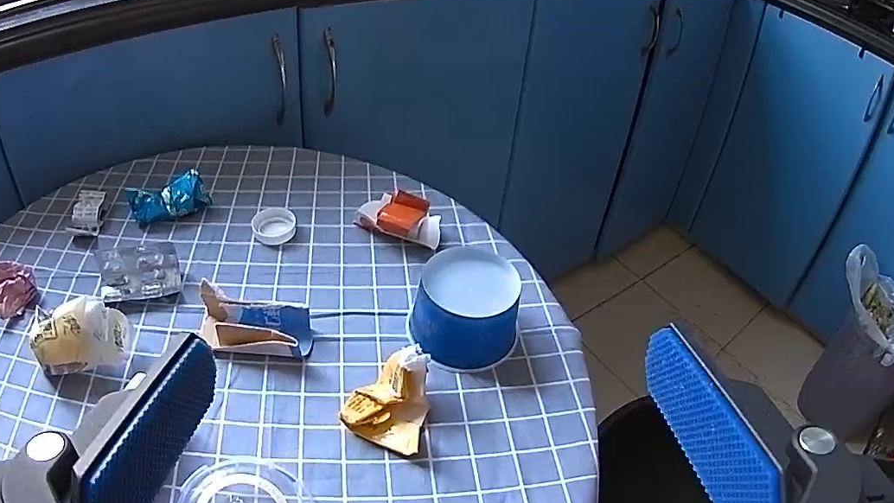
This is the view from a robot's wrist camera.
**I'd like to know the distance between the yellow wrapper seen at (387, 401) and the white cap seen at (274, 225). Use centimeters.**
Around 21cm

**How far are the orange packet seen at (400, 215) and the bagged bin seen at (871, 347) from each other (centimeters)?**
Around 99cm

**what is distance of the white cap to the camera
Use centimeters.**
Around 46cm

